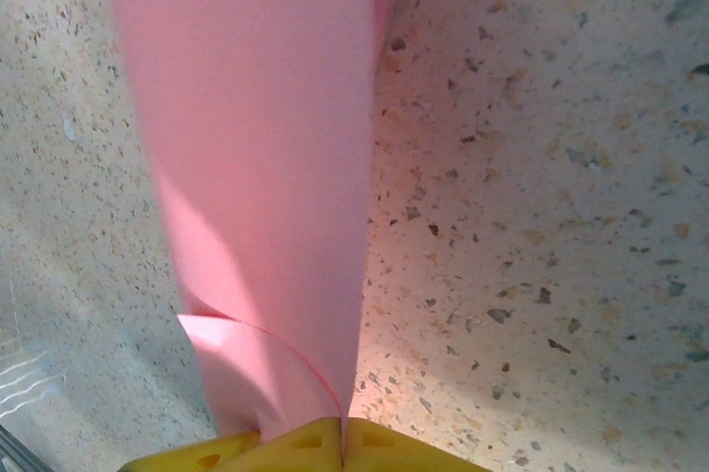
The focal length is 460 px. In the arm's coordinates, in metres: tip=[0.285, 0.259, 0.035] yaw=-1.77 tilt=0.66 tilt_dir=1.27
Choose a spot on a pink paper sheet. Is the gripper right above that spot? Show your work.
Pink paper sheet: at (250, 80)
Going straight down, the gripper lands at: (407, 381)
Gap right in the picture ≈ -0.043 m
Gap up in the picture ≈ 0.069 m
Picture right, in the arm's axes = (cos(yaw), sin(yaw)) = (cos(-1.77), sin(-1.77)) = (-0.198, -0.980)
Picture up, in the arm's axes = (-sin(yaw), cos(yaw)) = (0.980, -0.198)
Move = gap right · picture right + gap up · picture up = -0.043 · (-0.198, -0.980) + 0.069 · (0.980, -0.198) = (0.076, 0.028) m
New position = tip + move = (0.285, 0.259) + (0.076, 0.028) = (0.361, 0.287) m
Distance to move = √(0.076² + 0.028²) = 0.081 m
Lined up (within 0.02 m)? 0.081 ≥ 0.02, so no
